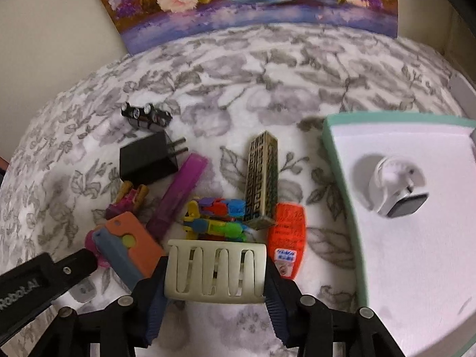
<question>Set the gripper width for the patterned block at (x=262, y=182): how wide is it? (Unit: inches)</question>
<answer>Approx. 1.0 in</answer>
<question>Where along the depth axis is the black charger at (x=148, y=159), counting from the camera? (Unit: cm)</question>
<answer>Approx. 17.6 cm</answer>
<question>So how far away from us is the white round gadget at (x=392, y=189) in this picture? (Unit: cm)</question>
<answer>Approx. 10.5 cm</answer>
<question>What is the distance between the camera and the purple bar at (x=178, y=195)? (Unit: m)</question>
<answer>Approx. 0.177 m</answer>
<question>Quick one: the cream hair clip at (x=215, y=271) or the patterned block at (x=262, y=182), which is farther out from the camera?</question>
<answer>The patterned block</answer>
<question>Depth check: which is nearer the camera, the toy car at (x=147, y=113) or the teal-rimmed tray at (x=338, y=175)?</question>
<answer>The teal-rimmed tray</answer>
